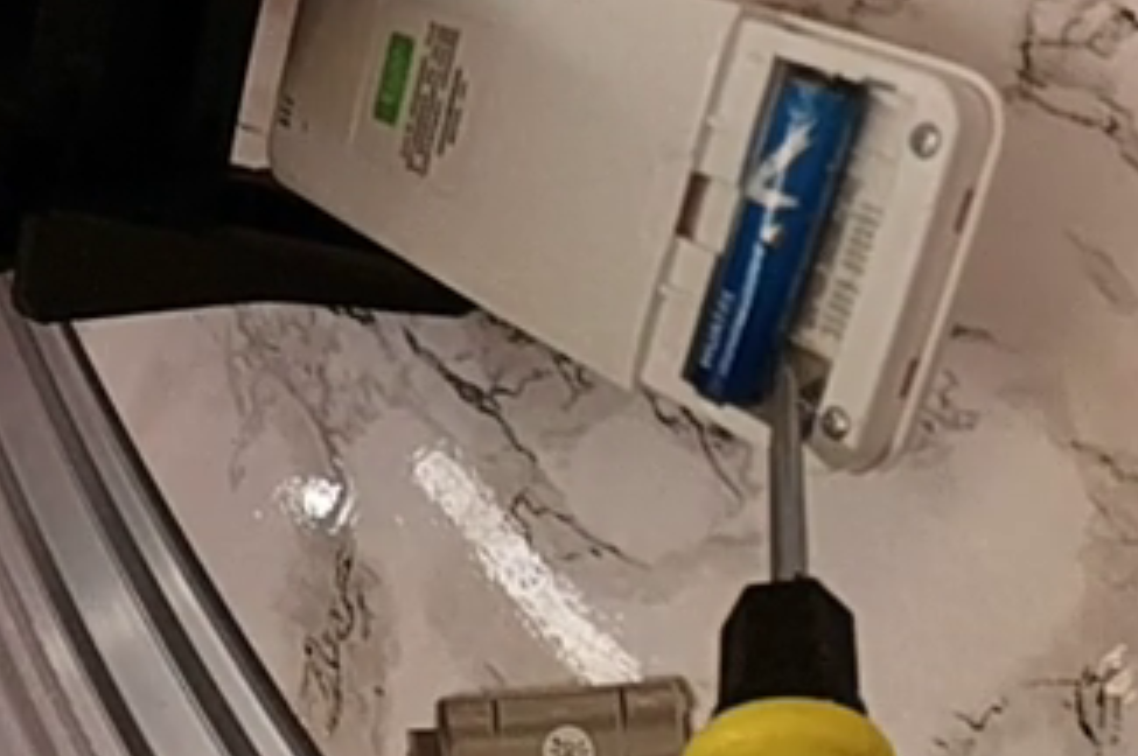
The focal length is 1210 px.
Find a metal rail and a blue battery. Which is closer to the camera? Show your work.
Metal rail: at (82, 733), depth ~ 26.4 cm
Blue battery: at (772, 239), depth ~ 15.2 cm
Comparison: 15.2 < 26.4
Closer: blue battery
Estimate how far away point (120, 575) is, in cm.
27.6
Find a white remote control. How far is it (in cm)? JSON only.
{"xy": [537, 120], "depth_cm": 17.2}
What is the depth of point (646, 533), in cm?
23.2
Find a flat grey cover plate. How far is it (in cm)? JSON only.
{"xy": [551, 740], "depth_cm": 22.2}
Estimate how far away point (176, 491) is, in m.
0.277
